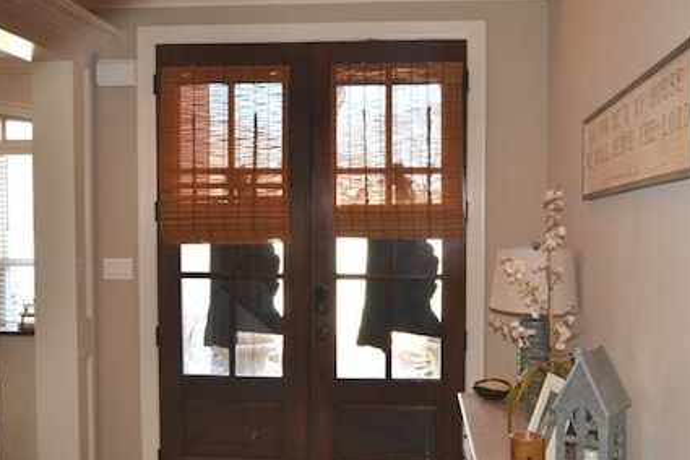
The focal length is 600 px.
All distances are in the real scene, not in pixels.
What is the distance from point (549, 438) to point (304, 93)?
6.90 ft

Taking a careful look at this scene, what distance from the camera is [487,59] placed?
9.61ft

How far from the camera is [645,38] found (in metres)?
1.41

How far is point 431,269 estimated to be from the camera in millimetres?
3034

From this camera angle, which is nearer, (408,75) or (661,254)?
(661,254)

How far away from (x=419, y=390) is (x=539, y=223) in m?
1.05

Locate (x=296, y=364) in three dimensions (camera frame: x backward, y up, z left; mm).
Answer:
(-3137, -693, 242)

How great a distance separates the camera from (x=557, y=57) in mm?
2615

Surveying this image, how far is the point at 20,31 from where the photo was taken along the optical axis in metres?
2.62

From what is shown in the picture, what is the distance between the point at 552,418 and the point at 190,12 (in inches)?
104

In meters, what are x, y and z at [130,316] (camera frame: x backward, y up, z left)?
(-3.28, -0.45, 1.11)

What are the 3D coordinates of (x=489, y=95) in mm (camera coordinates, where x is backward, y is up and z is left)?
(-2936, 683, -734)

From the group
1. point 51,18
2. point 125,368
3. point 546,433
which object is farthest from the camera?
point 125,368

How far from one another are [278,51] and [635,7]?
197 cm

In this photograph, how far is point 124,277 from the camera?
3272 mm

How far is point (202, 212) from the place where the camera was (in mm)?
3146

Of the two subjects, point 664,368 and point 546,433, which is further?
point 546,433

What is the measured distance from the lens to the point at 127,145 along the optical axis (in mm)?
3241

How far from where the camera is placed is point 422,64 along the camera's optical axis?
2.95 meters

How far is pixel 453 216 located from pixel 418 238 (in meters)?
0.21

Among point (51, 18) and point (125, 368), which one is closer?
point (51, 18)

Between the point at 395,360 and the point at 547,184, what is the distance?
1184 mm

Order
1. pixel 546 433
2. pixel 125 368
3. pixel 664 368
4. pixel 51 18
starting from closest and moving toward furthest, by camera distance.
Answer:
pixel 664 368 < pixel 546 433 < pixel 51 18 < pixel 125 368
